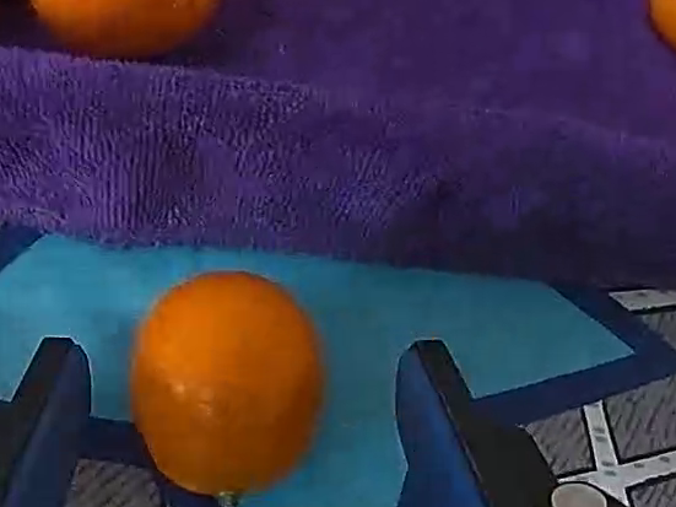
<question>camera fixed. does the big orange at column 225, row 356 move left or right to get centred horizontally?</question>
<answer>right</answer>
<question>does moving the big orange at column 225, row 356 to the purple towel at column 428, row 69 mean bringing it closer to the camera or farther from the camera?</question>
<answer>farther</answer>
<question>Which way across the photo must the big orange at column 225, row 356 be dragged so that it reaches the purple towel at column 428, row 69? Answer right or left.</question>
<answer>right</answer>
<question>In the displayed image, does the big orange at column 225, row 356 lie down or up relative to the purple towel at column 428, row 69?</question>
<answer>down</answer>
